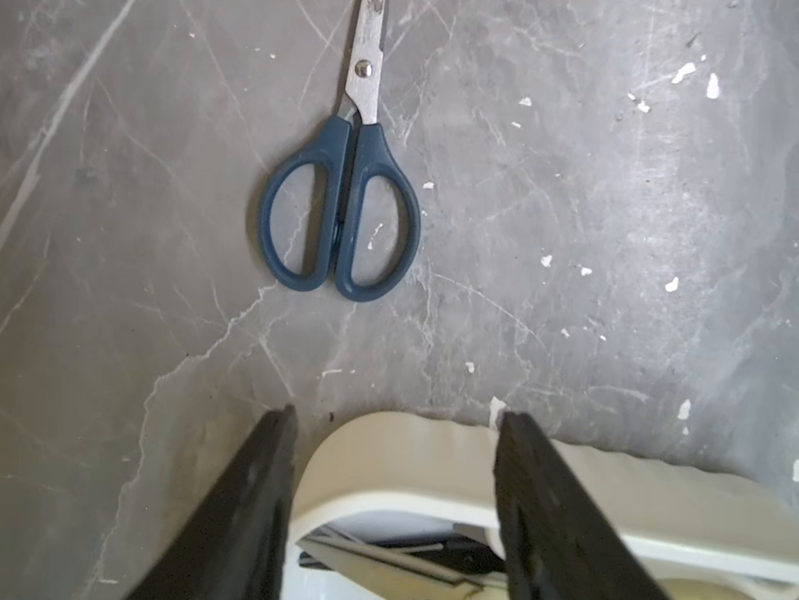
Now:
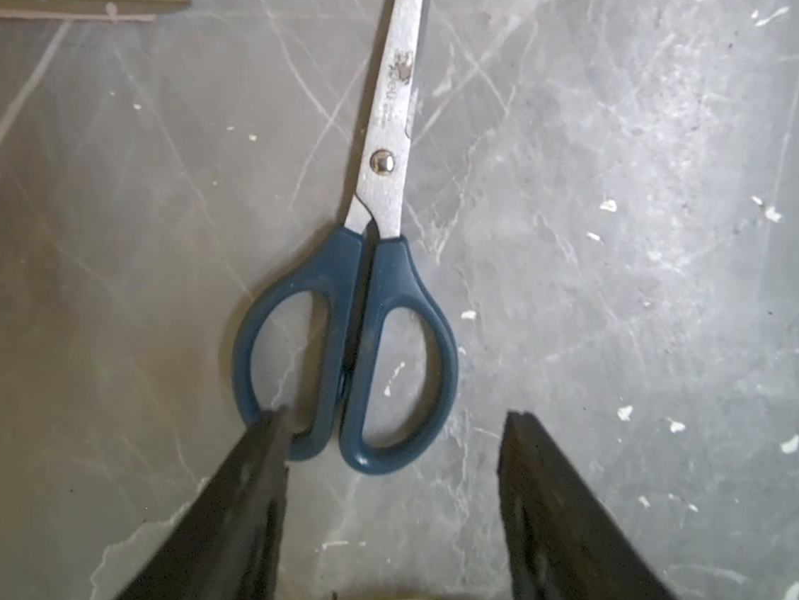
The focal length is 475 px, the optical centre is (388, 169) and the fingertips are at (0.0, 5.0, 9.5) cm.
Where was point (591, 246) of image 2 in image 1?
[515, 132]
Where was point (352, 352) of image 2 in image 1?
[342, 208]
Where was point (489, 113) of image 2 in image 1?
[438, 36]
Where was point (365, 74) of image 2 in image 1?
[351, 9]
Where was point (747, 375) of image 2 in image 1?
[635, 229]
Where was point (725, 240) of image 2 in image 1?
[610, 126]
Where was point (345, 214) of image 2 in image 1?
[338, 108]
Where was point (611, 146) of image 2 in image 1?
[525, 58]
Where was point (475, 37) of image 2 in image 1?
out of view
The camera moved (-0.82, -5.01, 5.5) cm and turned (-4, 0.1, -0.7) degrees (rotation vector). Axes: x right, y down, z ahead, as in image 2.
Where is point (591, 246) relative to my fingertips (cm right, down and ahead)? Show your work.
Same point in image 1: (515, 132)
Lens distortion: small
Corrected for the turn = (515, 132) rotated by (4, -0.1, 0.7) degrees = (516, 100)
Parallax in y = 100 - 246 = -146 px
Pixels from centre = 100 - 169 = -69 px
Depth = (focal length * move down - pixels from centre * move ahead) / parallax = (475 * (-5.01) - (-69) * 5.5) / (-146) = (-2379.75 - (-379.5)) / (-146) = -2000.25 / (-146) = 13.7 cm
Right of the camera = (x - centre x) * depth / focal length = (591 - 388) * 13.7 / 475 = 5.9 cm
Down from the camera = (y - centre y) * depth / focal length = (246 - 169) * 13.7 / 475 = 2.2 cm
From the fingertips = (right, down, depth) - fingertips = (5.9, 2.2, 13.7) - (0.0, 5.0, 9.5) = (5.9, -2.8, 4.2) cm
Between the fingers? no
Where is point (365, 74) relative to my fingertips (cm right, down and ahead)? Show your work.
Same point in image 1: (351, 9)
Lens distortion: small, but non-square pixels can throw off triangulation
Depth ≈ 13.7 cm
Right of the camera = (x - centre x) * depth / focal length = (365 - 388) * 13.7 / 475 = -0.7 cm
Down from the camera = (y - centre y) * depth / focal length = (74 - 169) * 13.7 / 475 = -2.7 cm
From the fingertips = (right, down, depth) - fingertips = (-0.7, -2.7, 13.7) - (0.0, 5.0, 9.5) = (-0.7, -7.7, 4.2) cm
Between the fingers? no
